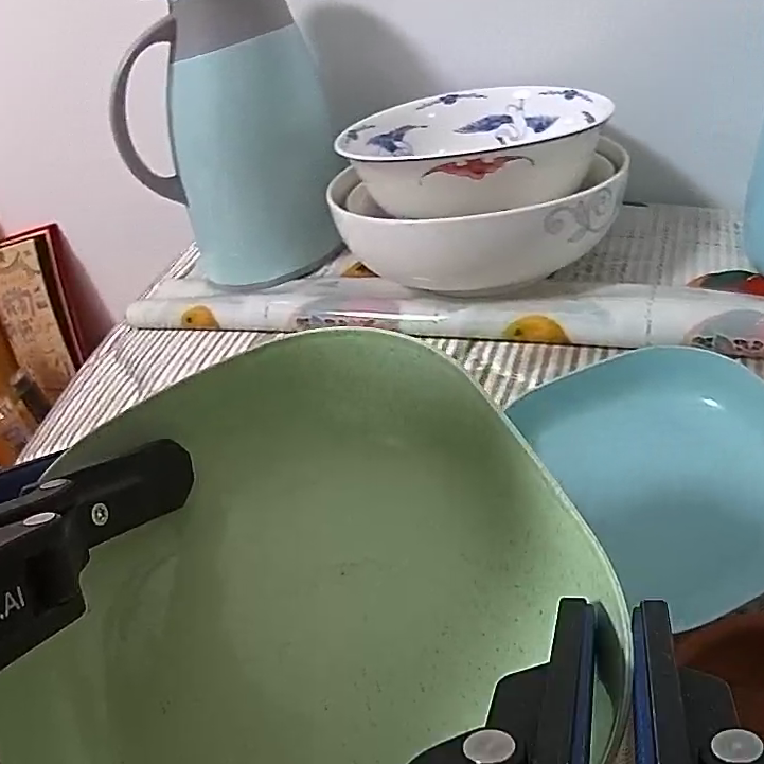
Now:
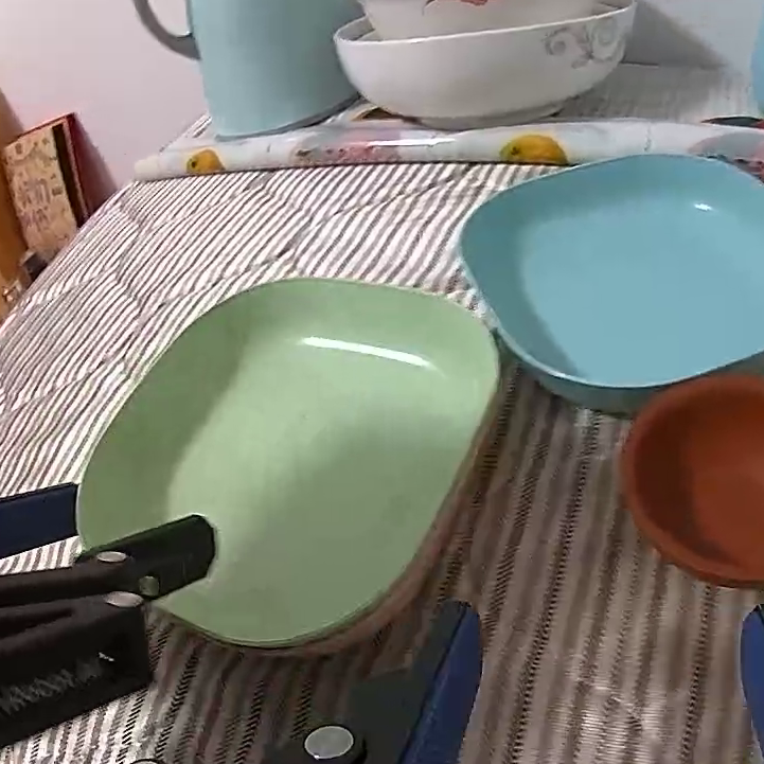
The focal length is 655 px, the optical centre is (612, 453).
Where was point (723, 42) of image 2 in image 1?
[710, 178]
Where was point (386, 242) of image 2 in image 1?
hidden
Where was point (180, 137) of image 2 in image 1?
[169, 273]
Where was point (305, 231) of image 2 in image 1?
hidden
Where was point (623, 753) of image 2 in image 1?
out of view
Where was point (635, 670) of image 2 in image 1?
out of view
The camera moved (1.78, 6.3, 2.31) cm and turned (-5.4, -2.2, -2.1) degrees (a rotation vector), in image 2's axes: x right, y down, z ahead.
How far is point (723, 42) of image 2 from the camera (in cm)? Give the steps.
Same point in image 1: (710, 178)
Lens distortion: too large to triangulate
Depth by eye ~ 43.1 cm
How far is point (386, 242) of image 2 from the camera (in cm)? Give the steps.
Same point in image 1: hidden, so can't triangulate
Depth by eye ~ 30.3 cm
